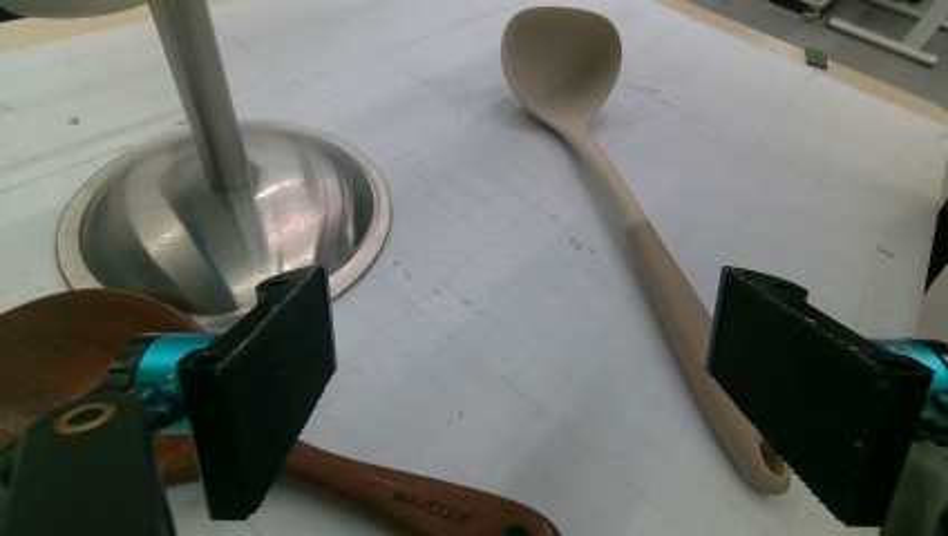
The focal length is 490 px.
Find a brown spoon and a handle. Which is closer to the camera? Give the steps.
Brown spoon: at (63, 331), depth ≈ 14.2 cm
Handle: at (685, 318), depth ≈ 21.5 cm
Comparison: 14.2 < 21.5
Closer to the camera: brown spoon
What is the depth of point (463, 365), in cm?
20.2
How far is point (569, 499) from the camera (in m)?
0.17
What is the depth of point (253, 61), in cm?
32.9
